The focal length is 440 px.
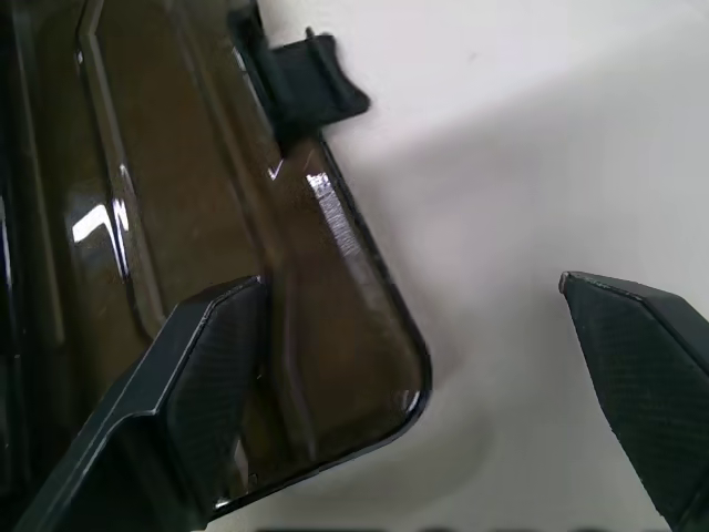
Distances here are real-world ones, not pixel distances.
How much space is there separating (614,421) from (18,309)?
0.130 metres

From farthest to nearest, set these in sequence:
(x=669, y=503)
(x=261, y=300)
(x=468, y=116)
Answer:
(x=468, y=116), (x=261, y=300), (x=669, y=503)

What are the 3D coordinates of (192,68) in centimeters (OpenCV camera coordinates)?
(-4.5, -5.7, 12.5)

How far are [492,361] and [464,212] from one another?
0.127 feet

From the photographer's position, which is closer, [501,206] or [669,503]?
[669,503]

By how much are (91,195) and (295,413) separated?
78 mm

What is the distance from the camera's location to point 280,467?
8.7 centimetres

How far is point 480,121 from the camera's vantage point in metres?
0.124

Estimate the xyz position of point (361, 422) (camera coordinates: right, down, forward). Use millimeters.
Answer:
(3, 32, 89)

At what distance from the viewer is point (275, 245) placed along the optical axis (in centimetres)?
10.5

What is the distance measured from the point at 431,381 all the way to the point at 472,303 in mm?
22

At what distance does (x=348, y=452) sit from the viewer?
8.8 centimetres

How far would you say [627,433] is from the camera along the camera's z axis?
0.253 feet

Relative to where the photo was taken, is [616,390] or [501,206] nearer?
[616,390]

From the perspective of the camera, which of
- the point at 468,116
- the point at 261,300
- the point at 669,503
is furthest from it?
the point at 468,116

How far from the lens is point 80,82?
129 millimetres

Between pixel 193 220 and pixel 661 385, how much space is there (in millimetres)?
102

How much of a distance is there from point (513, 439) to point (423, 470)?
0.064 ft

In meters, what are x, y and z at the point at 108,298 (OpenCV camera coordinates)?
(-0.058, 0.008, 0.104)

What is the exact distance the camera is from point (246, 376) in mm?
82

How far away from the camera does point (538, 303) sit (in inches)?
4.04

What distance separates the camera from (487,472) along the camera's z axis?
0.286ft
